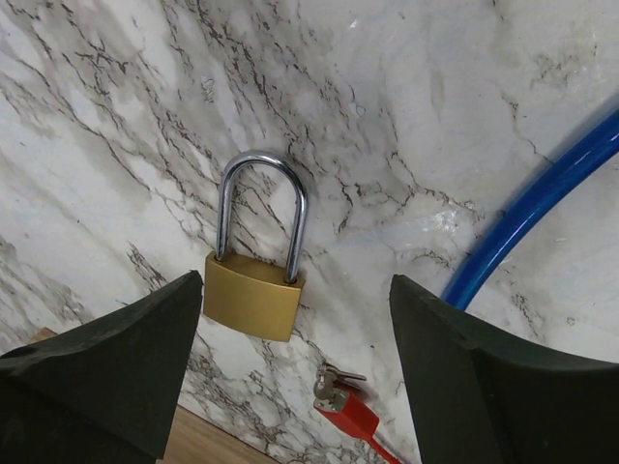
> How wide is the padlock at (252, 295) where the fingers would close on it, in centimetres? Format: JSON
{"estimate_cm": 4.7}
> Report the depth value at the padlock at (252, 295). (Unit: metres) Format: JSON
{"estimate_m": 0.212}
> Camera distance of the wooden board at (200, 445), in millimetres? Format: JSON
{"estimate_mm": 326}
